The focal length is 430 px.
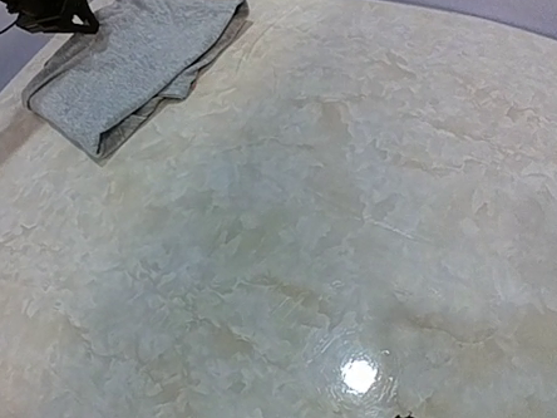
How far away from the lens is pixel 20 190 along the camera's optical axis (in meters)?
0.436

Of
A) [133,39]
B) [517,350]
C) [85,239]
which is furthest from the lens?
[133,39]

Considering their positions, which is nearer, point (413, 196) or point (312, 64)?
point (413, 196)

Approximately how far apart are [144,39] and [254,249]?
35.1cm

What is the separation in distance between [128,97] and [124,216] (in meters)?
0.158

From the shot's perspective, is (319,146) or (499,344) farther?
(319,146)

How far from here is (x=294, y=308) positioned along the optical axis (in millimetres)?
297

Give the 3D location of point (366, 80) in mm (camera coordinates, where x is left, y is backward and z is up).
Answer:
(-88, -405, 125)

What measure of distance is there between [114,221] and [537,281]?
357 mm

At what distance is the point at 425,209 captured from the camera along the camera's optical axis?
0.318 metres

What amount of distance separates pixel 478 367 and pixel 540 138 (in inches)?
8.20

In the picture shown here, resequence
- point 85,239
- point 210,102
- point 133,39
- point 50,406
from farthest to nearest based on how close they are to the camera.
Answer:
point 133,39 → point 210,102 → point 85,239 → point 50,406

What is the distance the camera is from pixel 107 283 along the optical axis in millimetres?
340

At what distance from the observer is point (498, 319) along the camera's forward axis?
0.855 ft

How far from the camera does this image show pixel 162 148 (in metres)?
0.414

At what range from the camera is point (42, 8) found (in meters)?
0.414

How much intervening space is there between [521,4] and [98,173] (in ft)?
1.667

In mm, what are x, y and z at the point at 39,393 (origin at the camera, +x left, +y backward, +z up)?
(197, -294, -154)

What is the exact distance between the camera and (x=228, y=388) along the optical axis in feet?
0.897

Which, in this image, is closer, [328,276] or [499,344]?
[499,344]

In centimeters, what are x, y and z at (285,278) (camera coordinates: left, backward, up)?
(-0.5, -31.1, -5.0)

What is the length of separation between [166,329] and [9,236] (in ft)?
0.768

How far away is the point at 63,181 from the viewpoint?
0.425m
